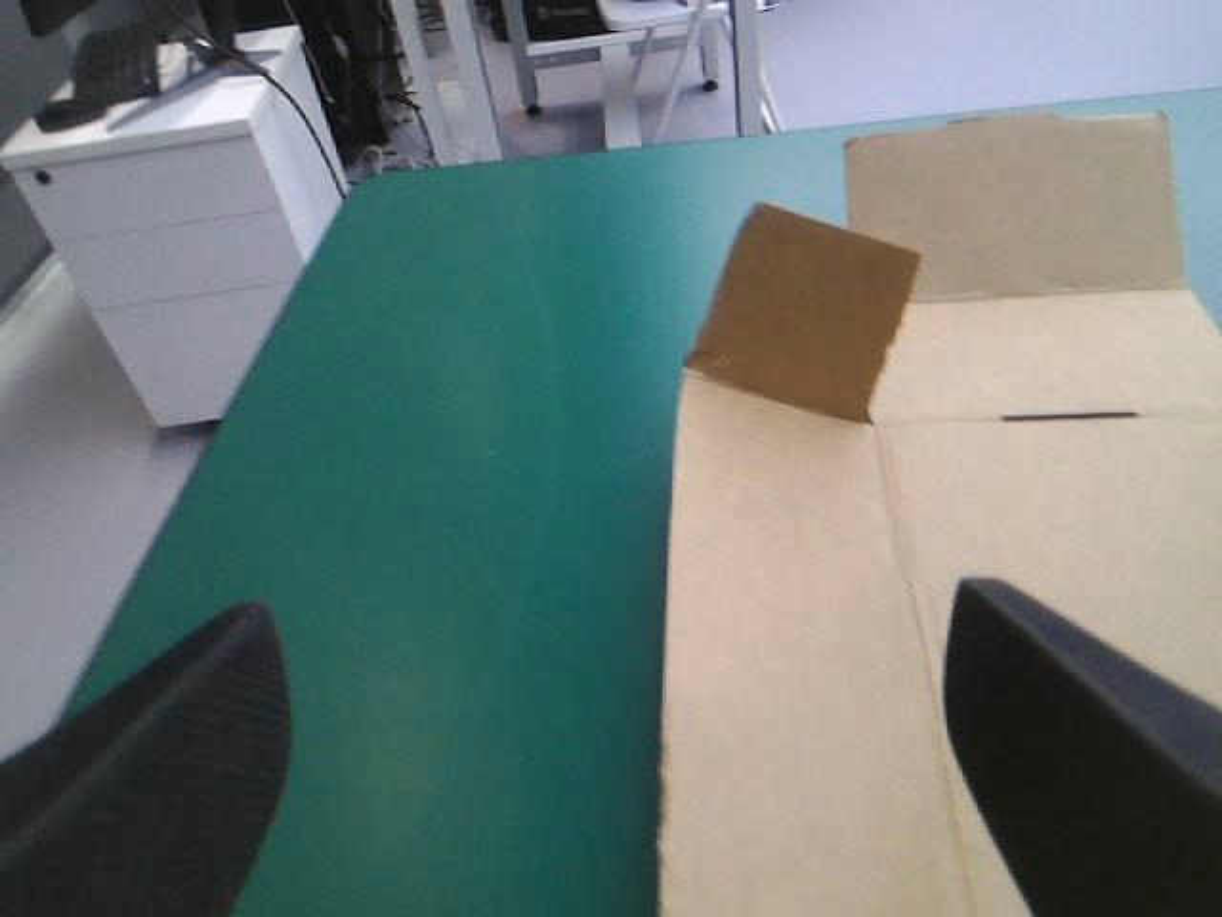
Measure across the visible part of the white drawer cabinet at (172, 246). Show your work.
Physical size ~ 53.9 cm
Edges: (78, 292), (341, 164)
Size in pixels = sqrt((341 - 78)**2 + (292 - 164)**2) = 292 px
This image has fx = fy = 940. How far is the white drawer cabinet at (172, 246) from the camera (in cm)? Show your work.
Distance from the camera = focal length * physical size / size in pixels = 940 * 53.9 / 292 = 173.5 cm
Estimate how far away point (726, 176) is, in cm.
69.2
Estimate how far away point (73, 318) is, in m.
2.40
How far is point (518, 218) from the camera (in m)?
0.69
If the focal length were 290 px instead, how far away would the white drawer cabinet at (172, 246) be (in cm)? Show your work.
Distance from the camera = focal length * physical size / size in pixels = 290 * 53.9 / 292 = 53.5 cm
